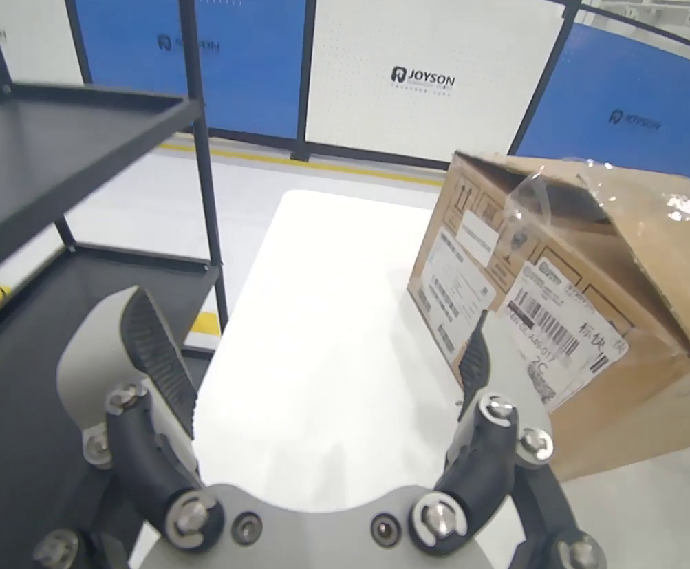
depth to the spot at pixel (550, 232):
21.8 centimetres
farther item, the label located at (556, 324) vs the desk located at (314, 257):
The desk
depth to the box located at (583, 305):
19.6 centimetres
camera depth of the spot at pixel (8, 195):
26.1 centimetres
